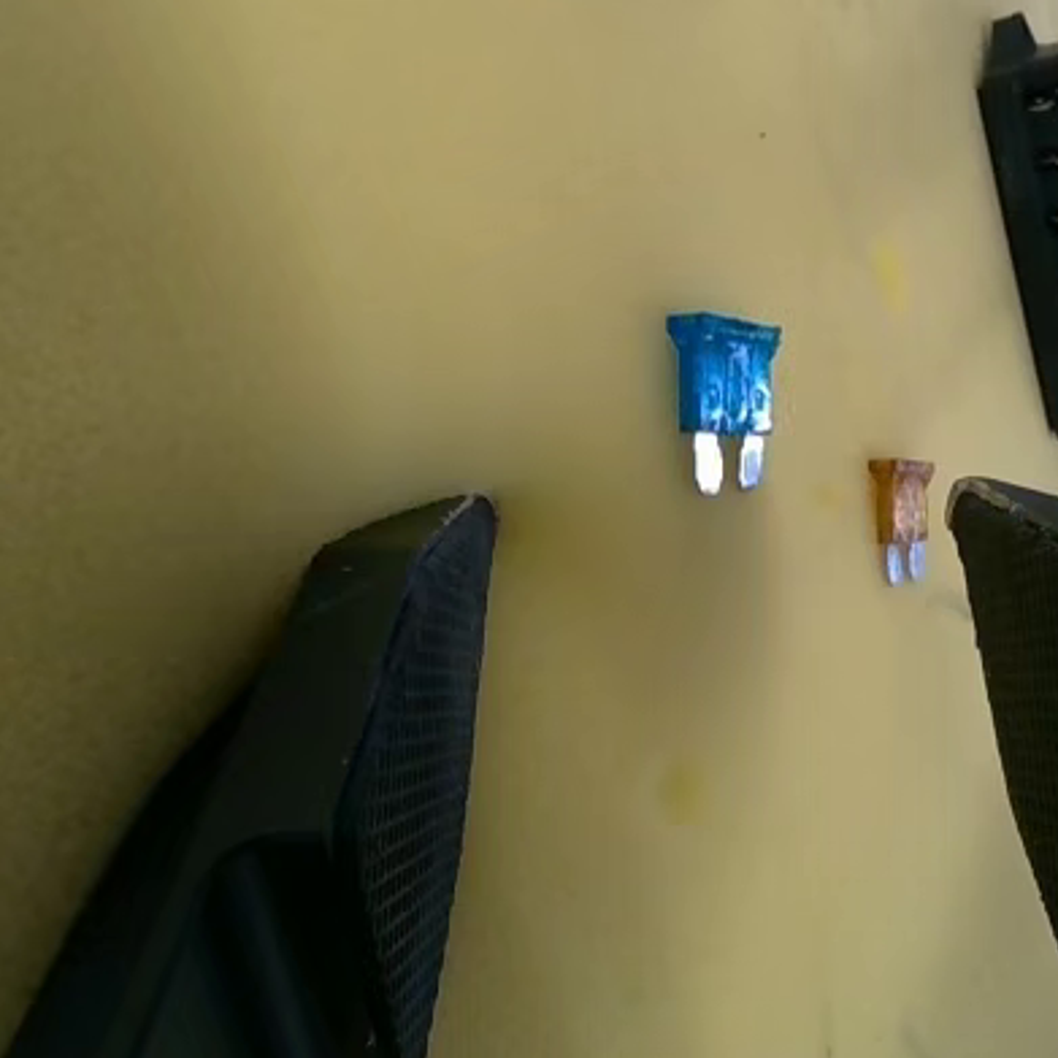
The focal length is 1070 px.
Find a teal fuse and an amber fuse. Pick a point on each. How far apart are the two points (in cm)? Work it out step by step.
Teal fuse: pixel (723, 391), depth ≈ 12.1 cm
Amber fuse: pixel (899, 512), depth ≈ 15.7 cm
Offset across the image ≈ 3.4 cm
Depth offset = 15.7 - 12.1 = 3.6 cm
Distance = sqrt(offset across the image^2 + depth offset^2) = sqrt(3.4^2 + 3.6^2) = 5.0 cm
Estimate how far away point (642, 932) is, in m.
0.10
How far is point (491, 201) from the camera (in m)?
0.10
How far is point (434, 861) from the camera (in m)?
0.07
